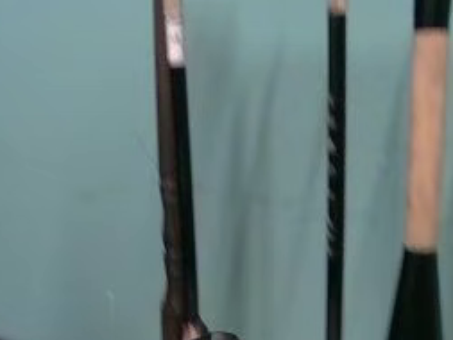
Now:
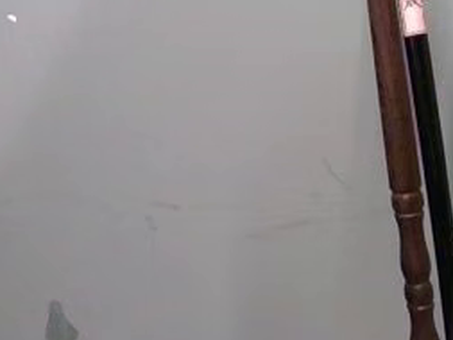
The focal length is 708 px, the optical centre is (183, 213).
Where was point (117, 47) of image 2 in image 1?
out of view
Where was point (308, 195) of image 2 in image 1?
[125, 166]
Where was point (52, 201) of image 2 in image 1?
out of view
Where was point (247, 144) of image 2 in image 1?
[80, 114]
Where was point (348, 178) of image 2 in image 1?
hidden
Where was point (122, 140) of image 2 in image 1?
out of view
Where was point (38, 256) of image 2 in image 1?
out of view
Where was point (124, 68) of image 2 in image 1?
out of view
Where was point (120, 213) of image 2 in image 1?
out of view
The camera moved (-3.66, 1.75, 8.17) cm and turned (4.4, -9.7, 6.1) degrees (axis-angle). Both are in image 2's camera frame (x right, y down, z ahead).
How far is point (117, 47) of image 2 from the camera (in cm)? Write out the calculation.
Match in image 1: out of view, so can't triangulate
Depth by eye ≈ 57.2 cm
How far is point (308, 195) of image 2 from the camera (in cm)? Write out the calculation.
Match in image 1: (125, 166)
Lens distortion: small
Without the rotation = (125, 166) rotated by (-4.4, 9.7, -6.1) degrees = (243, 220)
Parallax in x = 243 - 308 = -65 px
Pixels from centre = 243 - 183 = 60 px
Depth = (focal length · move right - pixels from centre · move ahead) / parallax = (708 · (-3.66) - 60 · 8.17) / (-65) = (-2591.28 - 490.2) / (-65) = -3081.48 / (-65) = 47.4 cm
